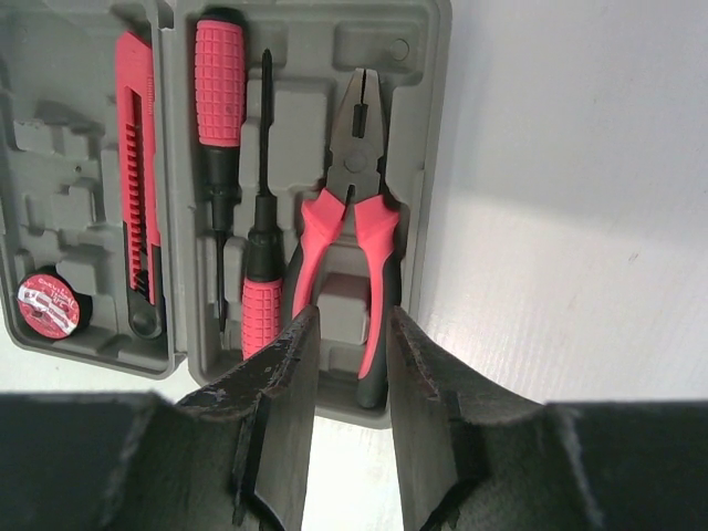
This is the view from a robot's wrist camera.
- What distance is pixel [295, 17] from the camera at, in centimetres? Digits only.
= 19
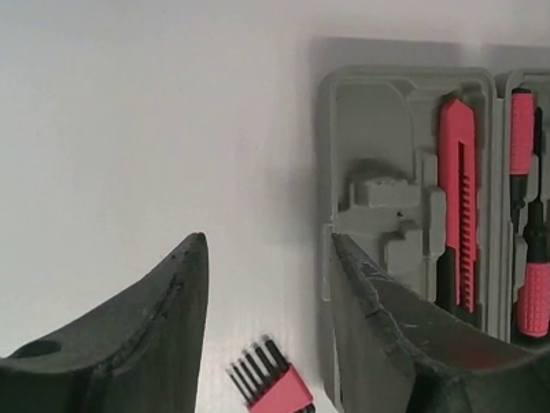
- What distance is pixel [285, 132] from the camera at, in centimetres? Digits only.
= 30
